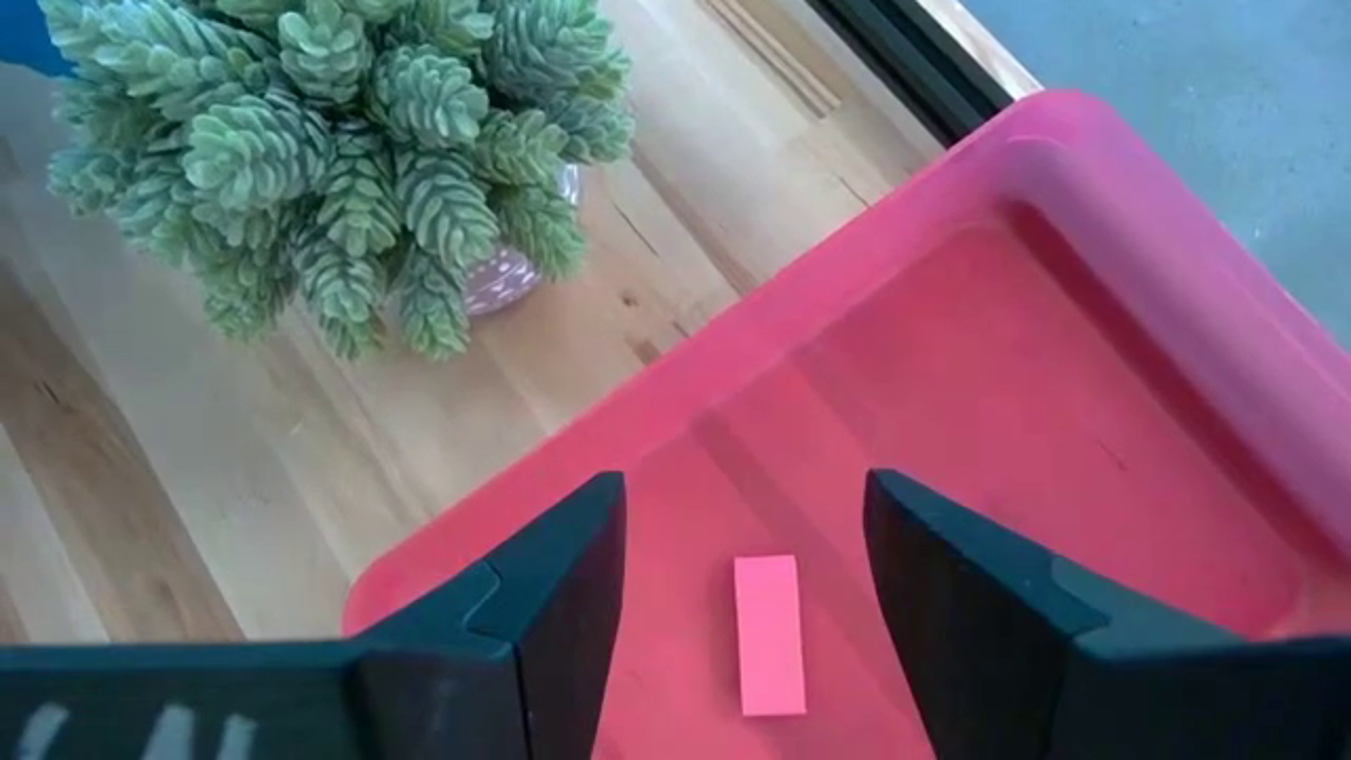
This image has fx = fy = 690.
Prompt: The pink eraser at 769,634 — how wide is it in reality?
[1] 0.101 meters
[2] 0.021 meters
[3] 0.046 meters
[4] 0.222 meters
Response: [2]

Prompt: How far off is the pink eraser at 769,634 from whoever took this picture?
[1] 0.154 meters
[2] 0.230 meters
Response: [2]

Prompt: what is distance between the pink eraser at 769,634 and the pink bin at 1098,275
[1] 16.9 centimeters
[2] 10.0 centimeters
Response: [1]

